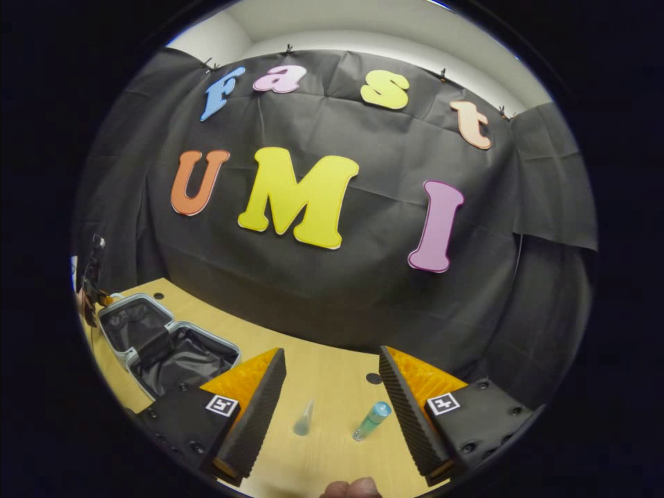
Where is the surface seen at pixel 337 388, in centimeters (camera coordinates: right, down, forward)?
(1.8, 44.4, 53.0)

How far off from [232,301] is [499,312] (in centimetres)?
107.0

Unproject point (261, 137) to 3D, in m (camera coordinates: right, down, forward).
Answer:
(-0.248, -0.461, 0.703)

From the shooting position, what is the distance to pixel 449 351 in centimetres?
72.4

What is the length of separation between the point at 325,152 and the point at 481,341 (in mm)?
1017

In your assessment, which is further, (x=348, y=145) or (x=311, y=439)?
(x=348, y=145)

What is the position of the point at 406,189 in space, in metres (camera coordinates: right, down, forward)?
(0.235, -0.217, 0.676)

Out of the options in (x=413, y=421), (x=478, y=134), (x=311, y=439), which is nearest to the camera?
(x=413, y=421)

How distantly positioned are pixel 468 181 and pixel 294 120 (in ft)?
2.123

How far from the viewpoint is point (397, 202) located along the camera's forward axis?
67.5cm

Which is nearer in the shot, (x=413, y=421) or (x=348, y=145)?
(x=413, y=421)

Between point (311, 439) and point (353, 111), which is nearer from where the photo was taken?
point (311, 439)

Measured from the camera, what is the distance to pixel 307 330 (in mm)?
767

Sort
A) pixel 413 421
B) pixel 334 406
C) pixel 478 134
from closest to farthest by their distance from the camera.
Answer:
pixel 413 421, pixel 334 406, pixel 478 134

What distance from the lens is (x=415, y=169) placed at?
2.197ft

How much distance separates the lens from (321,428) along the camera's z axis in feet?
1.190

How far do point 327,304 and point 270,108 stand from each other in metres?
0.836

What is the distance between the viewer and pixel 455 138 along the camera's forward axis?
0.646 meters

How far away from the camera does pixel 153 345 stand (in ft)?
1.228

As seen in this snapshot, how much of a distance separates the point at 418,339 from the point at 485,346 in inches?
14.00

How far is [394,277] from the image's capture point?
2.281 feet

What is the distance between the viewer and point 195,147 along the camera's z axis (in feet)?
2.429

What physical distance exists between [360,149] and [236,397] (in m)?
0.776
